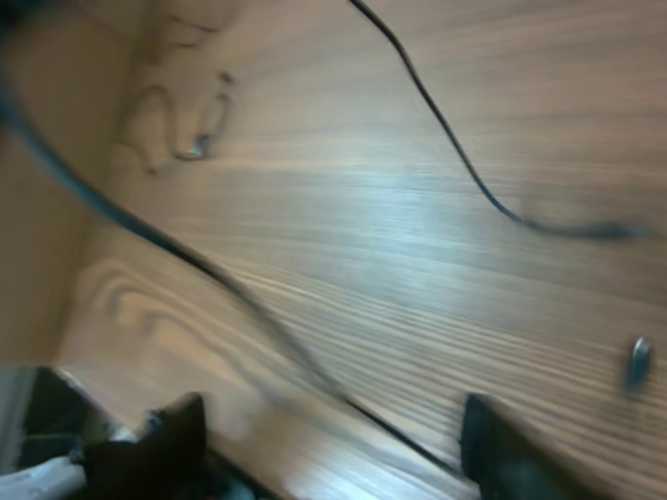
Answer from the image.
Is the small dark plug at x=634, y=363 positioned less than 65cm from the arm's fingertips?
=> yes
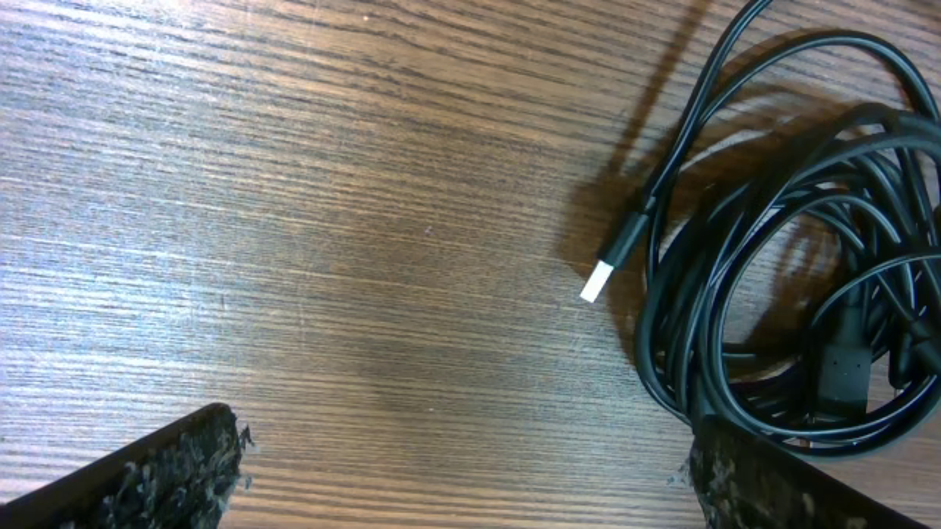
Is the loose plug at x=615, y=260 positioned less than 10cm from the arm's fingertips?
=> yes
